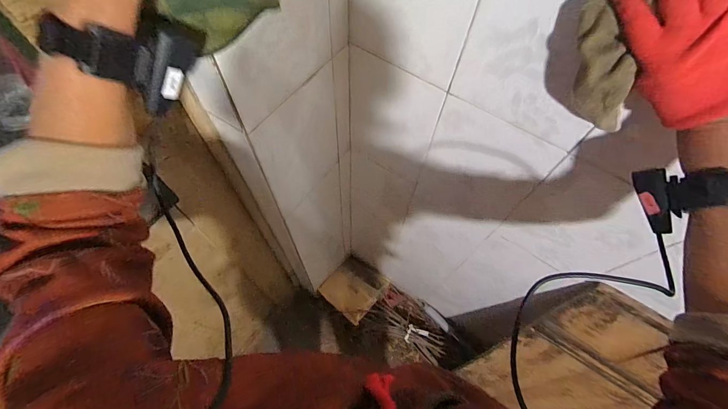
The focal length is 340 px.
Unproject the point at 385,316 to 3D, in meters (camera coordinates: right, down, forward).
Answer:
(0.094, 0.485, 1.483)

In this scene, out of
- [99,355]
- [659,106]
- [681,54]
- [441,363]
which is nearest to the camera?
[99,355]

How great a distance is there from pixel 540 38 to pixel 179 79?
1.294 feet

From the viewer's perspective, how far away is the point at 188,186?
58.8cm

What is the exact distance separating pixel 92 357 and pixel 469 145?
1.889 feet

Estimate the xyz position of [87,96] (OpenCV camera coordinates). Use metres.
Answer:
(-0.198, -0.078, 0.244)

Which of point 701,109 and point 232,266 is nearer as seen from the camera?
point 701,109

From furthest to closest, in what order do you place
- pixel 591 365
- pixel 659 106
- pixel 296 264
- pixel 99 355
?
pixel 296 264, pixel 591 365, pixel 659 106, pixel 99 355

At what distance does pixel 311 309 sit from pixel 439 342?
22.20 inches

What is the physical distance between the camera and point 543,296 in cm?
79.0

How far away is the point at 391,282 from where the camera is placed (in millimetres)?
1533

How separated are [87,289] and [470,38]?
489 mm

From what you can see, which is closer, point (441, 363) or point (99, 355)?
point (99, 355)

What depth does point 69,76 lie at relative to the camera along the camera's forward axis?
235 mm

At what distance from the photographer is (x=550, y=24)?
15.23 inches

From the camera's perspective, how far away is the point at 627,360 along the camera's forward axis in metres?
0.71

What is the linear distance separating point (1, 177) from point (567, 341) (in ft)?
3.22

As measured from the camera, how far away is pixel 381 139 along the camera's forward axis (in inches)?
30.09

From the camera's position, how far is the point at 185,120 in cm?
50.3

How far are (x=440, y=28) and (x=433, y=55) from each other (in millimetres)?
44

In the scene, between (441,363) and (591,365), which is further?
(441,363)

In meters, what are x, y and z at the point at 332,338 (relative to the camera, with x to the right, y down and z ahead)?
(-0.138, 0.580, 1.482)

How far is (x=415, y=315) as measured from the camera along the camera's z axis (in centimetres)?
151.7
